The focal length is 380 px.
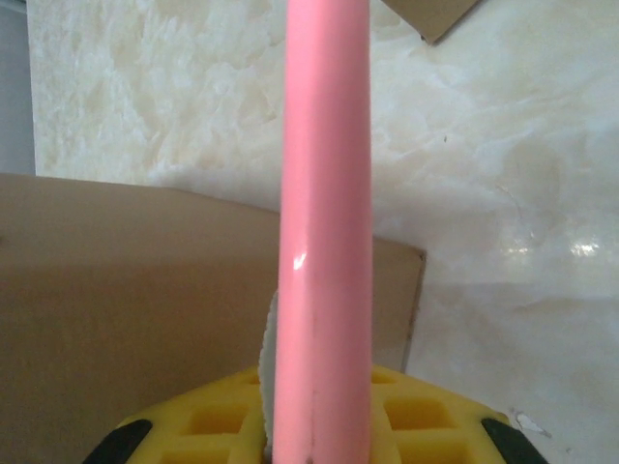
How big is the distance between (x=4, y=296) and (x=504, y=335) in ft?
0.52

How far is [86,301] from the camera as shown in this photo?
0.07 meters

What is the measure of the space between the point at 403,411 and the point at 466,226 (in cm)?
10.7

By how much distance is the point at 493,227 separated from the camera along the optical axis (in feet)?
0.50

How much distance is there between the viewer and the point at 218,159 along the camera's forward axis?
0.27 metres

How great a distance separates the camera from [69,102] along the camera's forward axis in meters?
0.45

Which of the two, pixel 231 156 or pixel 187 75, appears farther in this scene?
pixel 187 75

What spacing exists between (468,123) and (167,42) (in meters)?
0.26

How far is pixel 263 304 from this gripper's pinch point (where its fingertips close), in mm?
23

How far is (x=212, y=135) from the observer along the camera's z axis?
0.890ft

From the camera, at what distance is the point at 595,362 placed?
0.13 metres

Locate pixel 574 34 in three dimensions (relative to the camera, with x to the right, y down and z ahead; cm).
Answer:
(9.4, -7.2, 13.4)

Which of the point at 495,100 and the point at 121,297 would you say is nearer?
the point at 121,297

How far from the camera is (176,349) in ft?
0.27

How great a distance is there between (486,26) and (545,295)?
10.9 centimetres

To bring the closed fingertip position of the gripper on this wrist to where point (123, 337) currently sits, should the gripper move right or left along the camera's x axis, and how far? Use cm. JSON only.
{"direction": "left", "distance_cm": 3.8}

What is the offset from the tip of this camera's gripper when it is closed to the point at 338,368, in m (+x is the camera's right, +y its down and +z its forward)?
(0.003, -0.018, -0.044)

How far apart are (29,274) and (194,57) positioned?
0.26 m

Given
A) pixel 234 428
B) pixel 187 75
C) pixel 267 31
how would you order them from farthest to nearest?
pixel 187 75, pixel 267 31, pixel 234 428

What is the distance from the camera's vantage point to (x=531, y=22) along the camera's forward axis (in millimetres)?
143

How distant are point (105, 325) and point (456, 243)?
0.451 ft

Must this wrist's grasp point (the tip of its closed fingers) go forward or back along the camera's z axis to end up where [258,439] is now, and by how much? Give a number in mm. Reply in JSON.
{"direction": "back", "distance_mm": 33}

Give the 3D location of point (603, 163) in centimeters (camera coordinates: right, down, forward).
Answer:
(10.2, -2.5, 13.0)

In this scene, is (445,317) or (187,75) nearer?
(445,317)

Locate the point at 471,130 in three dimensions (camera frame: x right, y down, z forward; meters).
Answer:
(0.068, -0.044, 0.158)

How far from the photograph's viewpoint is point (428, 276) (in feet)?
0.56

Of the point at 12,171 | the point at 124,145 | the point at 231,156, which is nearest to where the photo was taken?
the point at 231,156
